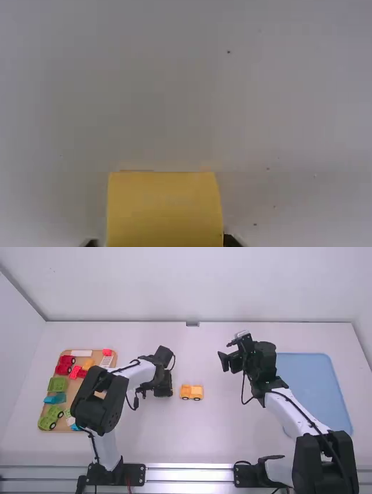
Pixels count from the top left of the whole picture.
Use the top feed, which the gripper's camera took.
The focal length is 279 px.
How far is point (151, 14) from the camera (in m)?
0.06
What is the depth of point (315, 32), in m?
0.07
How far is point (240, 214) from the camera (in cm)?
10.3
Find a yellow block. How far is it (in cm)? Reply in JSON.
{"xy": [165, 213], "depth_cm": 7.6}
